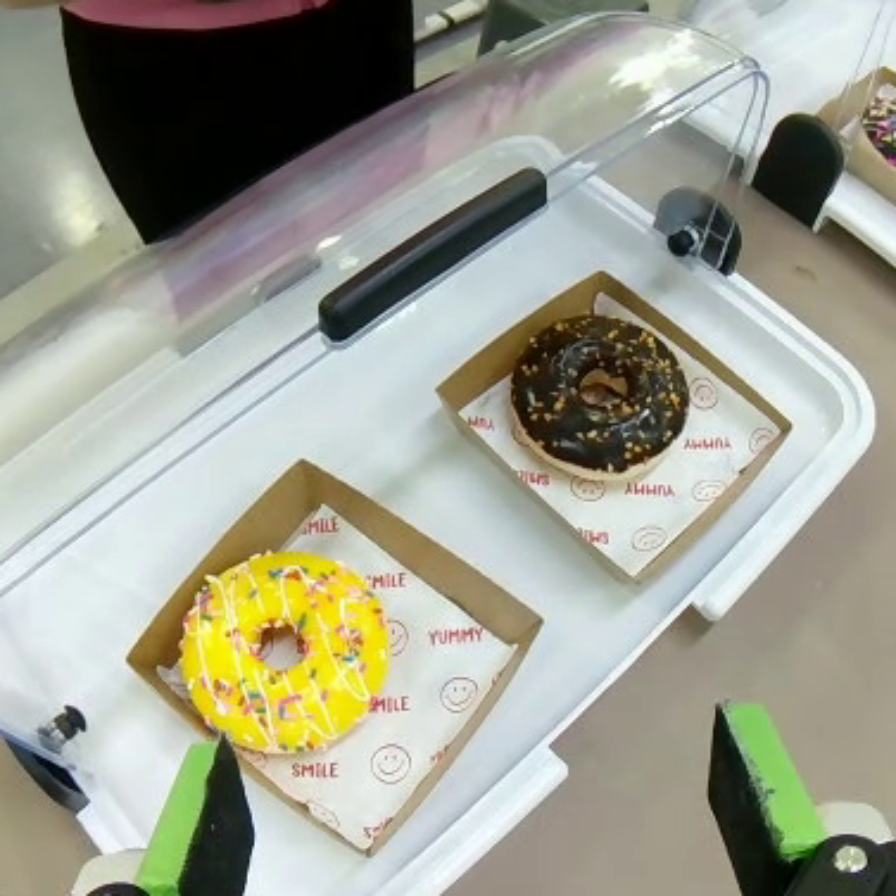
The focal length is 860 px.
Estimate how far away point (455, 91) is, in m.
0.331
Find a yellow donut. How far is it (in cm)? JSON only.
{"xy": [276, 714], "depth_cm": 35.1}
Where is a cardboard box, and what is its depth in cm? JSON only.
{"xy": [303, 488], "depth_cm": 41.2}
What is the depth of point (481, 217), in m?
0.267
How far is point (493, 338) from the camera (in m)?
0.484
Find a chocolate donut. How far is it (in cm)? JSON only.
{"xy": [600, 383], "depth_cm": 44.0}
